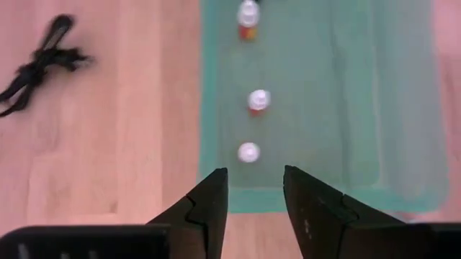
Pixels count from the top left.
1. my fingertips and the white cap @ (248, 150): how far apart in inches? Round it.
5
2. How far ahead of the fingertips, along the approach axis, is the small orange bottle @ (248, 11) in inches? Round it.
7
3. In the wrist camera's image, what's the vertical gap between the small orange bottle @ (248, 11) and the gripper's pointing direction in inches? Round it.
up by 4
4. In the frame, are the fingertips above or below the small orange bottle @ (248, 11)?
below
